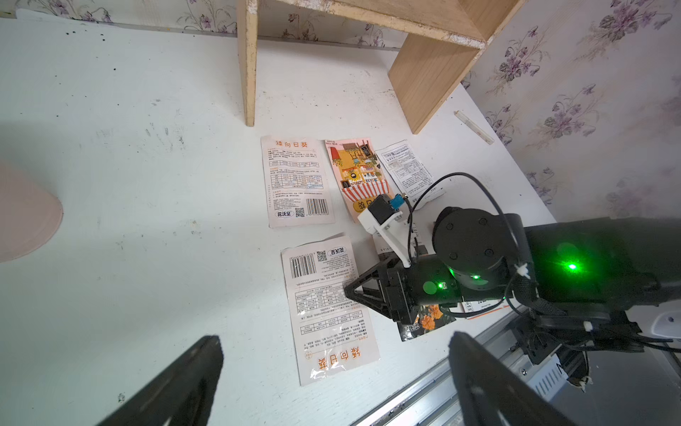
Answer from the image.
Question: The point at (477, 158) is how far from the camera? (Unit: centimetres) Number only.
Answer: 62.9

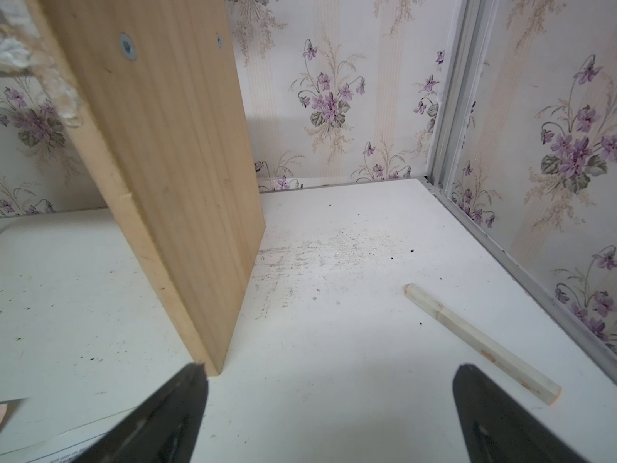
Question: The point at (300, 141) is how far from the camera? (Unit: centimetres) Number only.
Answer: 48.0

